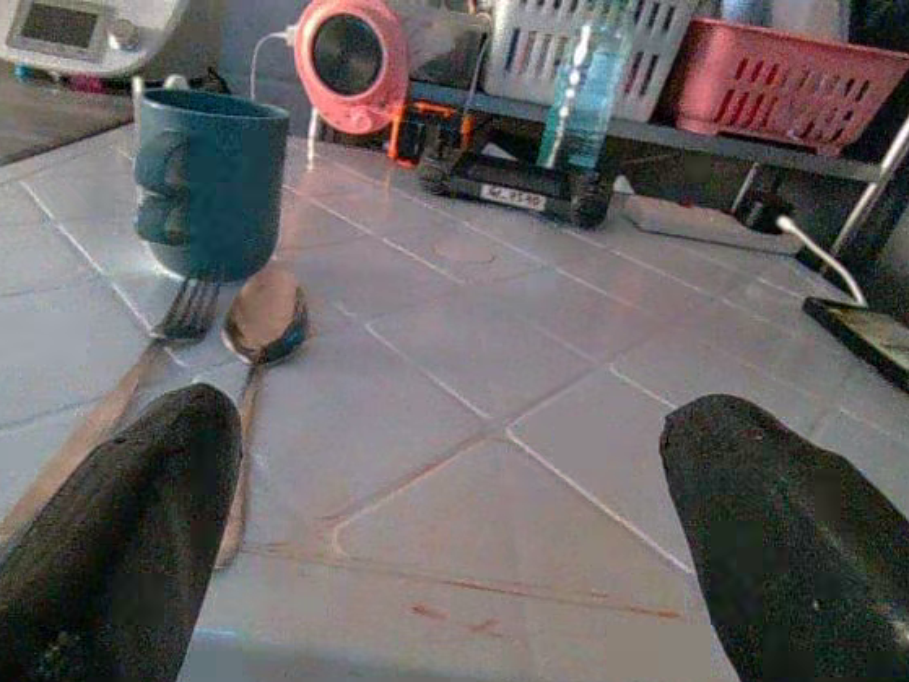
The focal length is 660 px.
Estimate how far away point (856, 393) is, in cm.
39.2
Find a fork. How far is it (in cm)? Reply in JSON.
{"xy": [187, 321], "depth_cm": 31.6}
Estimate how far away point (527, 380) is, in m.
0.33
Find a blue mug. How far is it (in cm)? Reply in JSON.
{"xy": [212, 150], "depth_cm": 31.1}
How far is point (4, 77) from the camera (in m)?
0.80
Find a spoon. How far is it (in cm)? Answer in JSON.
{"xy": [265, 321], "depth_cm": 30.4}
